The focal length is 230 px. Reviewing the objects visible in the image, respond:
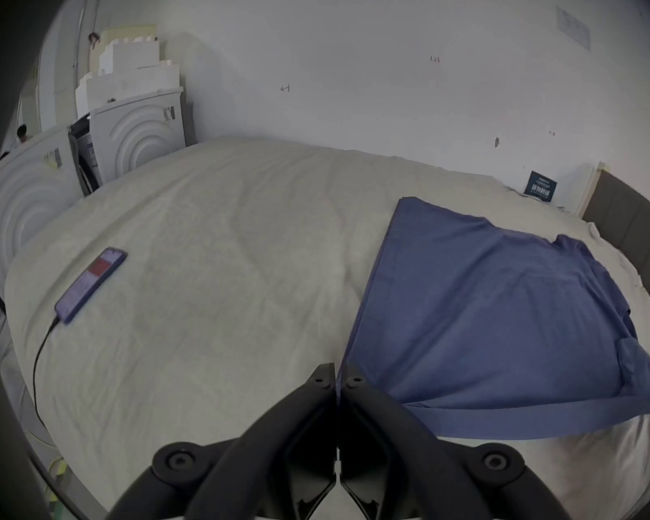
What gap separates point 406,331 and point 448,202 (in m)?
0.42

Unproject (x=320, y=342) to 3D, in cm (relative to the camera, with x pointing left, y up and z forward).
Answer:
(0.5, -8.2, 22.1)

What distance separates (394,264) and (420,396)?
0.565ft

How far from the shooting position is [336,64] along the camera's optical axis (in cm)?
75.9

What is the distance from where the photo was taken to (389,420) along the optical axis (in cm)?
6.2

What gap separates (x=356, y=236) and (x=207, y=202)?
318 mm

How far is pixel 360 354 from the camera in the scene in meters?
0.20

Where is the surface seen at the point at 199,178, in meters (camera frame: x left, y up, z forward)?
(0.345, 0.224, 0.550)

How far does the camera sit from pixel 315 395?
7.8 cm

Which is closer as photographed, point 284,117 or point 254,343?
point 254,343

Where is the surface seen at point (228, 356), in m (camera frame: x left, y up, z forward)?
(0.096, -0.094, 0.202)

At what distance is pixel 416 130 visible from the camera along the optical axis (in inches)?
33.06

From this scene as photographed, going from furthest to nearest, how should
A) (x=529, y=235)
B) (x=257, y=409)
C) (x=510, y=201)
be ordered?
(x=510, y=201)
(x=529, y=235)
(x=257, y=409)

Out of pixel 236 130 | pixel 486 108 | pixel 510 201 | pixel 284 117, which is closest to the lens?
pixel 510 201

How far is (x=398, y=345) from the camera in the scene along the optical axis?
21.3 cm

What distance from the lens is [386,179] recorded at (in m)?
0.59

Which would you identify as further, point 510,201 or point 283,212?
point 510,201

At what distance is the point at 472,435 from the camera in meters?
0.13

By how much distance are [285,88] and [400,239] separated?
996 millimetres

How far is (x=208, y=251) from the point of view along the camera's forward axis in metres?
0.32

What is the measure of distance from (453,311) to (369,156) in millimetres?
715

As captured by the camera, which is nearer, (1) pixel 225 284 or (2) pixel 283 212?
(1) pixel 225 284

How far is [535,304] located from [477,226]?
18.5 centimetres
